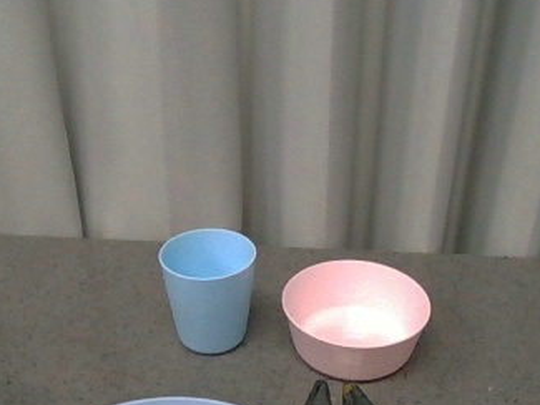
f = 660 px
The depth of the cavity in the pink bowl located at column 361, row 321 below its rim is 1.7 inches.
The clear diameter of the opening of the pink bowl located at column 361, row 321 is 4.6 inches.
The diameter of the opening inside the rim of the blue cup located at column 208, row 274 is 2.9 inches.
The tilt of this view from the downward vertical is 64°.
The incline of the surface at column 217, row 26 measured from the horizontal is 90°.
